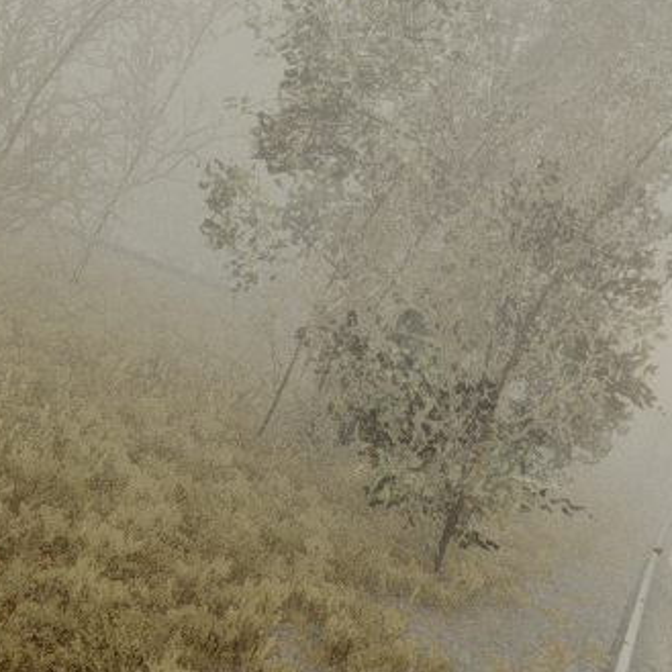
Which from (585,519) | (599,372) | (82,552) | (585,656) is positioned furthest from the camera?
(585,519)

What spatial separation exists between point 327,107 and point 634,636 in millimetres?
11562

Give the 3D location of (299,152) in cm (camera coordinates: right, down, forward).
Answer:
(-54, -314, 1122)

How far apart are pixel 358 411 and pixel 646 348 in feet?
16.3

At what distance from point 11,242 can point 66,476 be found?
1906 centimetres

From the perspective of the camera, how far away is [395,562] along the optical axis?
10413 millimetres

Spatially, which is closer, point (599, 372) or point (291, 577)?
point (291, 577)

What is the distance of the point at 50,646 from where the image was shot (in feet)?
18.5

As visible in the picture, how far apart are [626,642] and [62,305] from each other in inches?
574

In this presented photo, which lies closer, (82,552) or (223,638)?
(223,638)

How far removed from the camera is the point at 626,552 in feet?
70.8

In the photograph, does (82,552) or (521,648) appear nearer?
(82,552)

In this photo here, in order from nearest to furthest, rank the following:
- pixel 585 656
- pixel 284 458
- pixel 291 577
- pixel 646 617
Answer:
pixel 291 577, pixel 585 656, pixel 284 458, pixel 646 617

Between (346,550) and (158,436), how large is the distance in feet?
11.7

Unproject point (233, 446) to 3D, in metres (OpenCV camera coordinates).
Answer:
(-1.67, 1.91, 11.88)

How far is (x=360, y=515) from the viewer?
11.7 metres

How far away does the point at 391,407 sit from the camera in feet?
39.7

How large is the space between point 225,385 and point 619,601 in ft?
36.1

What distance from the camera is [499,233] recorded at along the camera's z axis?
41.8 ft

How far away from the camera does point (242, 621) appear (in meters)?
6.70

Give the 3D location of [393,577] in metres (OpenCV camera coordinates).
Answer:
(0.93, 3.59, 9.87)

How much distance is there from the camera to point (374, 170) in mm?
12784

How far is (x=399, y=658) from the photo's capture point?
7602 mm
